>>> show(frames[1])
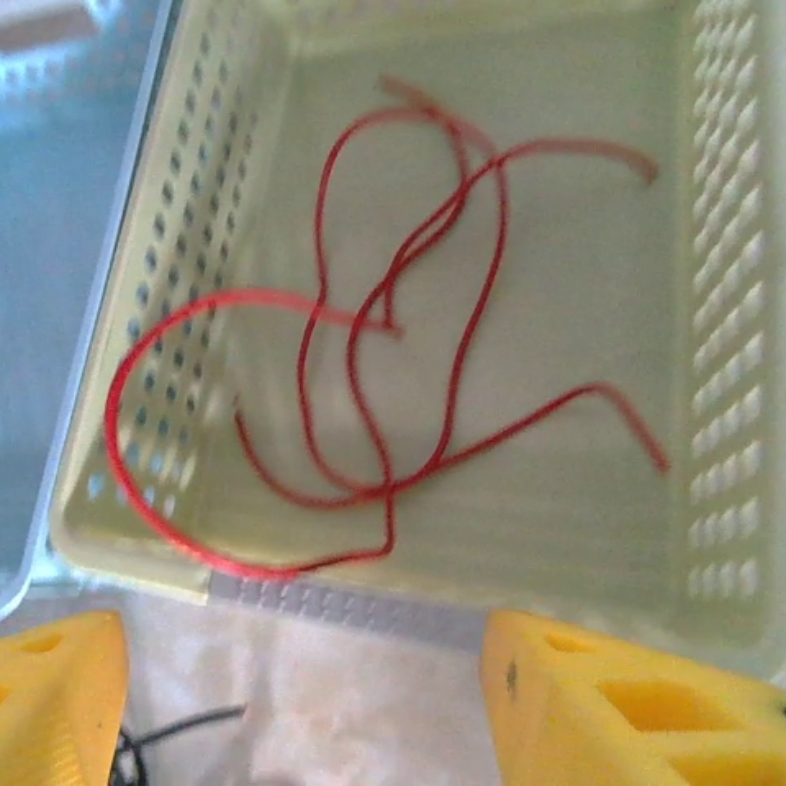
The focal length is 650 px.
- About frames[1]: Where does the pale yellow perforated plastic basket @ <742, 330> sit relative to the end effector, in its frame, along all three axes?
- 0.125 m to the right, 0.012 m up, 0.101 m forward
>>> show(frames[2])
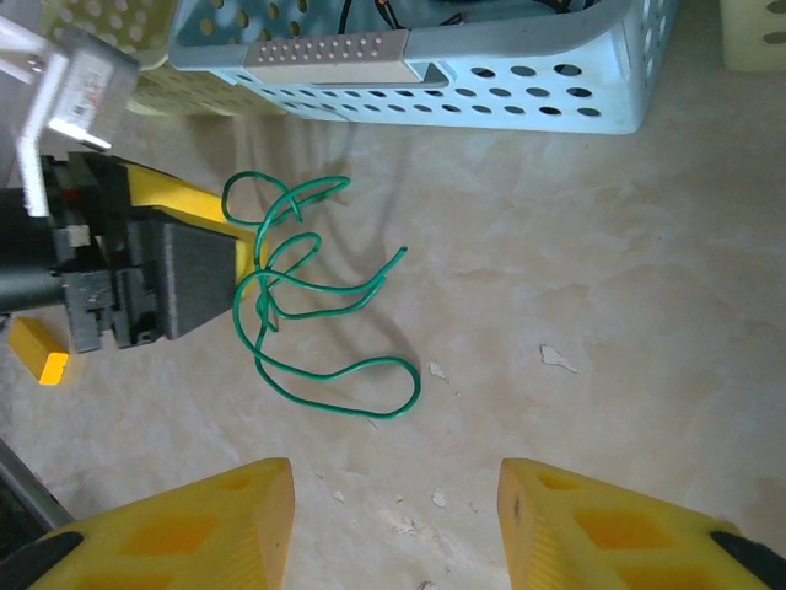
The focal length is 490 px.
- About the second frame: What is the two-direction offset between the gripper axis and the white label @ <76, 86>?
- 0.125 m to the left, 0.066 m up
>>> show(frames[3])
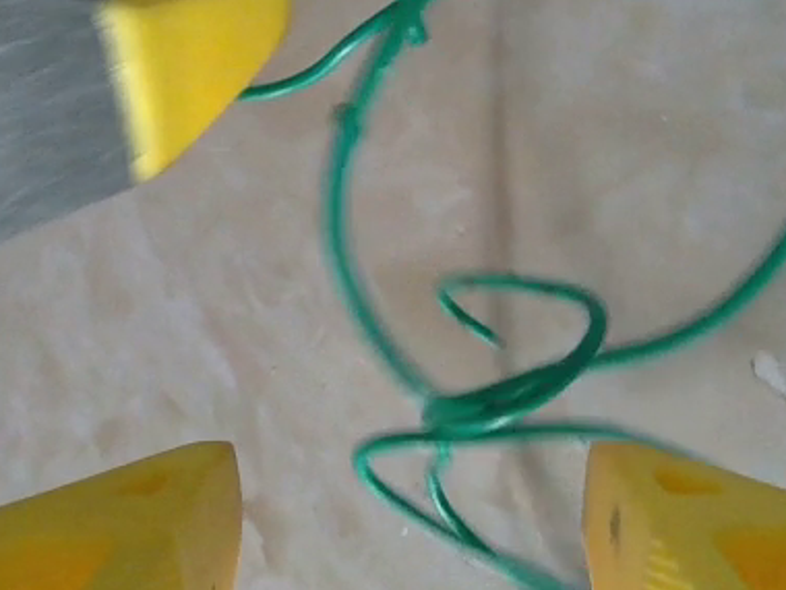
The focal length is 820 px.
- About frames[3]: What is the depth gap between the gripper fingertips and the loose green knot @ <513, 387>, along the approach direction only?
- 0.075 m
